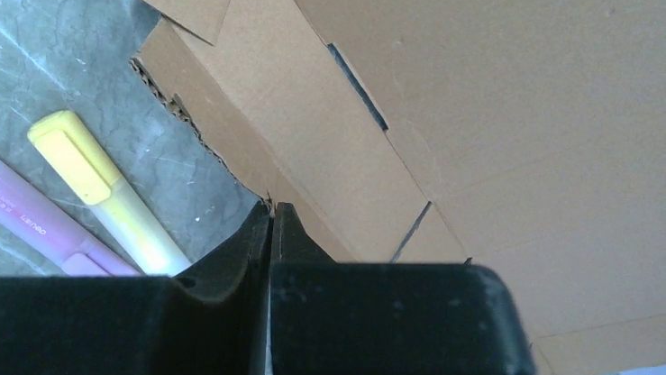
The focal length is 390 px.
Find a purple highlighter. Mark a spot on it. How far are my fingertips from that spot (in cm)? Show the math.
Where the fingertips would meet: at (275, 212), depth ≈ 14.9 cm
Purple highlighter: at (19, 214), depth ≈ 18.9 cm
Ahead = object depth - fingertip depth = 18.9 - 14.9 = 4.0 cm
Right of the fingertips ≈ -12.7 cm
Down from the fingertips ≈ 0.6 cm
Distance = sqrt(ahead^2 + right^2 + down^2) = sqrt(4.0^2 + (-12.7)^2 + 0.6^2) = 13.3 cm
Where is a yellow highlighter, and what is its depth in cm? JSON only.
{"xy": [104, 196], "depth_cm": 19.3}
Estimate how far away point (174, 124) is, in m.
0.203
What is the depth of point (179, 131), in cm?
20.5
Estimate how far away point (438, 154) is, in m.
0.235
